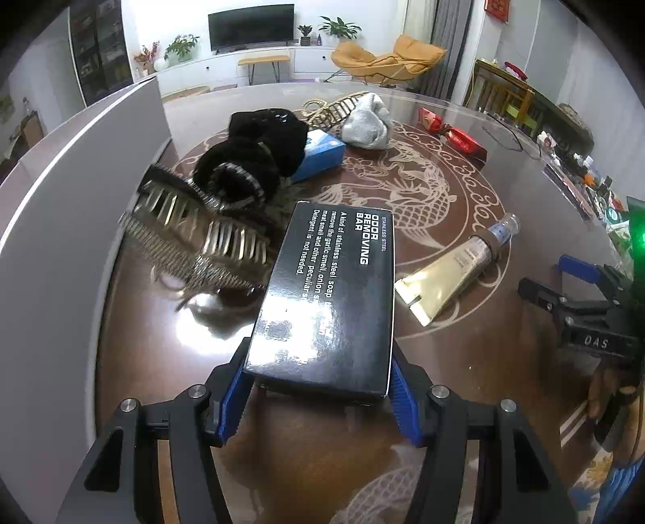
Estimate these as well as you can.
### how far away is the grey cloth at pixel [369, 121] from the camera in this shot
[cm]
20.7 cm

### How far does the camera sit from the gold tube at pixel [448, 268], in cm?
14.9 cm

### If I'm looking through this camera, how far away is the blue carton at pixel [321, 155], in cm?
19.7 cm

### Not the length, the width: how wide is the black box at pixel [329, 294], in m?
0.056 m

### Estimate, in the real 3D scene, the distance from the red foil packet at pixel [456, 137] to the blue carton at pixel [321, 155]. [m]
0.223 m

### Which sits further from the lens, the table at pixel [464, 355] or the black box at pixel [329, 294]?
the table

